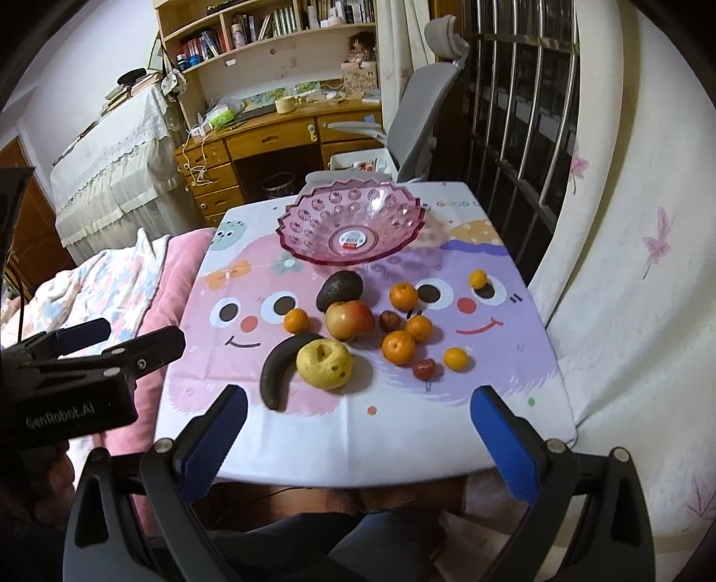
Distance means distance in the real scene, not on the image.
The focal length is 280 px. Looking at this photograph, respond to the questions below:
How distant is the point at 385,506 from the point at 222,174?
1.734 meters

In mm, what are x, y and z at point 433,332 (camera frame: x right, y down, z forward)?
(113, 37, 406)

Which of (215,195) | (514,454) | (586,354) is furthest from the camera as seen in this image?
(215,195)

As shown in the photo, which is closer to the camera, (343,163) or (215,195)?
(343,163)

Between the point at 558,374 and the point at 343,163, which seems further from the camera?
the point at 343,163

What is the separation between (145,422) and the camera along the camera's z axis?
490 millimetres

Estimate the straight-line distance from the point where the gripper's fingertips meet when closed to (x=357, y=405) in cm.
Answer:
24.3

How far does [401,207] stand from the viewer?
1.720 feet

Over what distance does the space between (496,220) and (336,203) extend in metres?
0.510

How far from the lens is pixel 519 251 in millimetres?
633

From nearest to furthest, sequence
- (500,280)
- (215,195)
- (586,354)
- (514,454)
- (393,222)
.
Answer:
1. (514,454)
2. (586,354)
3. (500,280)
4. (393,222)
5. (215,195)

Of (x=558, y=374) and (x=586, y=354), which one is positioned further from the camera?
(x=558, y=374)

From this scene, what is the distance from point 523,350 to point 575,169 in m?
0.275

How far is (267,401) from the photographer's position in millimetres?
347

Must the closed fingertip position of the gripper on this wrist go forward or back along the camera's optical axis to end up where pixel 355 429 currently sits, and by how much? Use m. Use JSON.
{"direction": "forward", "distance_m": 0.205}

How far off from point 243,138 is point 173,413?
51.80 inches

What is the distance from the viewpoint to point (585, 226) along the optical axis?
0.789ft

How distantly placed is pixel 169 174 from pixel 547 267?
179.7 centimetres

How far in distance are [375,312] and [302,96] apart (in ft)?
4.942

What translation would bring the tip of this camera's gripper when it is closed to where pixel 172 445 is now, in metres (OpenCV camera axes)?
(-0.066, 0.011, -0.059)

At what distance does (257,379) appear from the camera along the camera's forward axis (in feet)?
1.269

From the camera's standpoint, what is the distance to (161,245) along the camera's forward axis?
84.7 cm

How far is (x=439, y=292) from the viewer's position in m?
0.449

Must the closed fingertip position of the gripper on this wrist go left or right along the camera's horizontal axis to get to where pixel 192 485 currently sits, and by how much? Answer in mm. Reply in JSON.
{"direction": "left", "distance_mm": 57}

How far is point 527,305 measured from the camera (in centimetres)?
41.4

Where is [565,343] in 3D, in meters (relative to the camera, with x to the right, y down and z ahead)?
(0.323, 0.055, 0.338)

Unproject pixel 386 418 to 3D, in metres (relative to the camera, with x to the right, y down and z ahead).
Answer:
(0.036, 0.145, 0.340)
